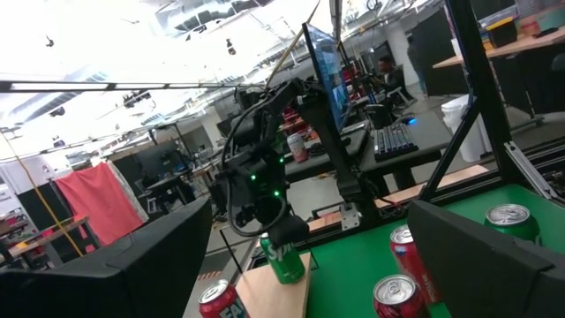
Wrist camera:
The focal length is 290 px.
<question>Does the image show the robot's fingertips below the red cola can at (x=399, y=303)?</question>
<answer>No.</answer>
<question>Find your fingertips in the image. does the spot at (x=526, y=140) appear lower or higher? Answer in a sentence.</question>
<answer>The spot at (x=526, y=140) is higher in the image.</answer>
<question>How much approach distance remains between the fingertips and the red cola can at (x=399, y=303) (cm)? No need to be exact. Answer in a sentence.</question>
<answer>Along the tool axis, the red cola can at (x=399, y=303) sits beyond the tool tip by 17 centimetres.</answer>
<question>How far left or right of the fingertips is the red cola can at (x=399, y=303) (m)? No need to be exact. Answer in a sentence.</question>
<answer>The arm's lateral step to align the jaws with the red cola can at (x=399, y=303) is 0.13 metres to the right.</answer>
